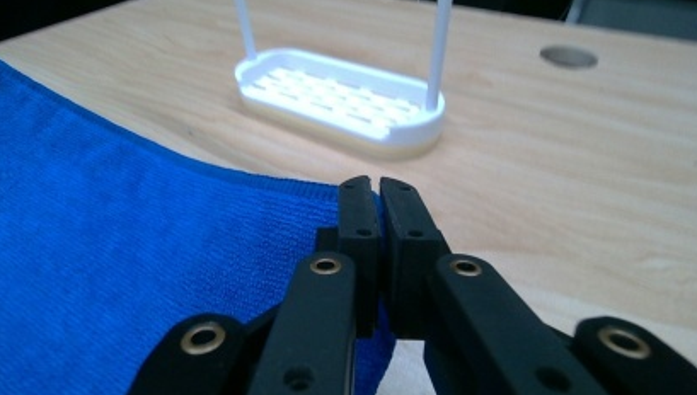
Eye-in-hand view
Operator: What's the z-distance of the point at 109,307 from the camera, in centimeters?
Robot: It's roughly 15.4 centimeters from the lens.
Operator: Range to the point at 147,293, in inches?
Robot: It's about 6.3 inches away.
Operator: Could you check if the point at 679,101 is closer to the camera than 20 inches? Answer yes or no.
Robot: yes
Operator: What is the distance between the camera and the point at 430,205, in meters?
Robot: Approximately 0.211 meters.
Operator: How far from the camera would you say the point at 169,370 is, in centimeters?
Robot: 5.0 centimeters or so.
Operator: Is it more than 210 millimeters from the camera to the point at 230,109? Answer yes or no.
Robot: yes
